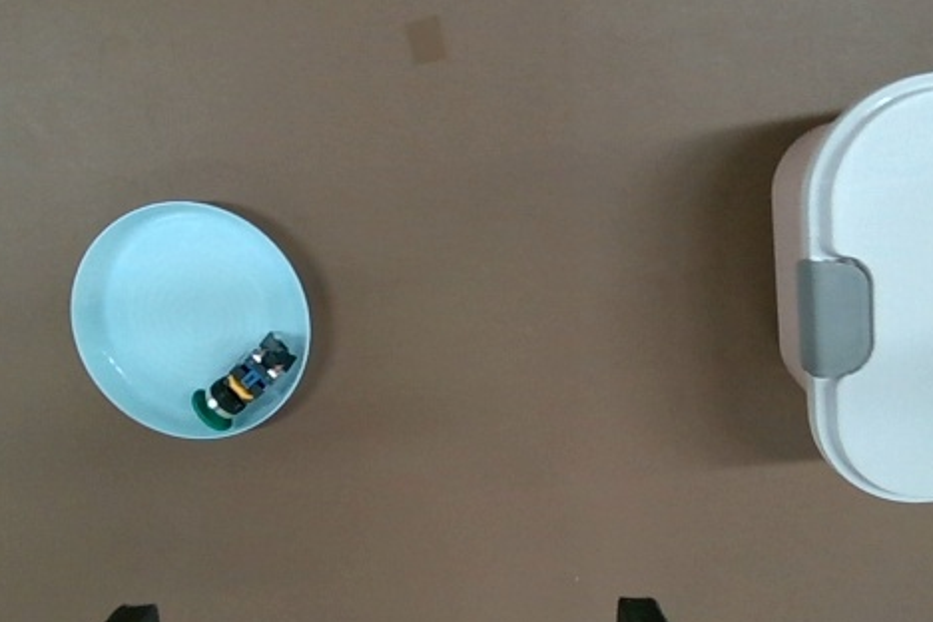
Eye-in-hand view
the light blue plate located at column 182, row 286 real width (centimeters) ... 19
